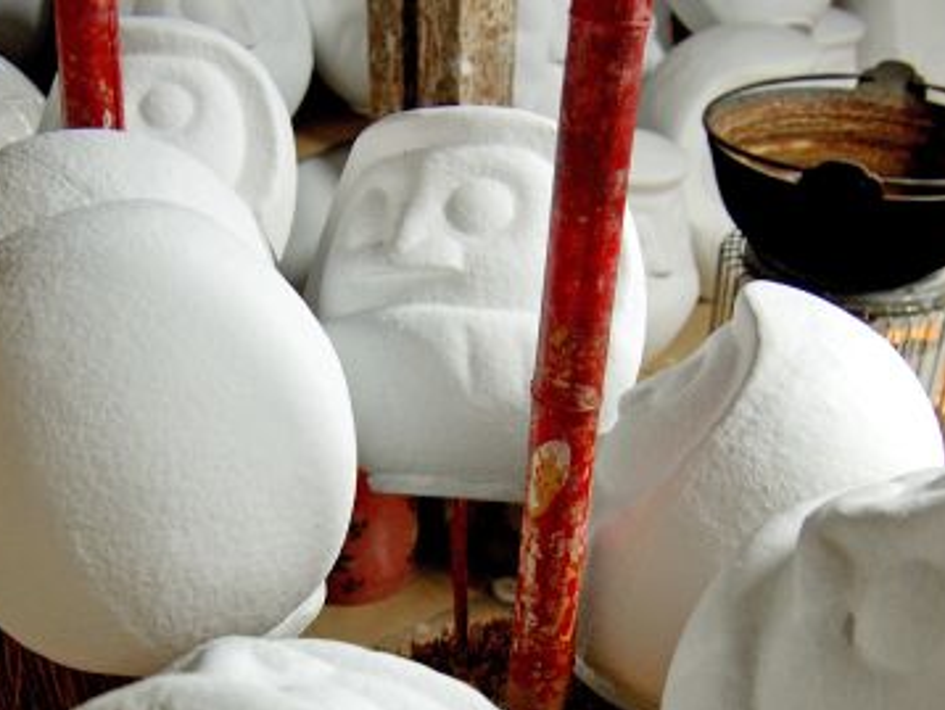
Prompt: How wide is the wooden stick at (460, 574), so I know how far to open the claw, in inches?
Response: 0.4 in

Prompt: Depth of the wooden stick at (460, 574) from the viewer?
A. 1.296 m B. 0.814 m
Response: A

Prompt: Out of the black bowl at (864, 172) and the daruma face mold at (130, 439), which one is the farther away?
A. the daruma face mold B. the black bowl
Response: B

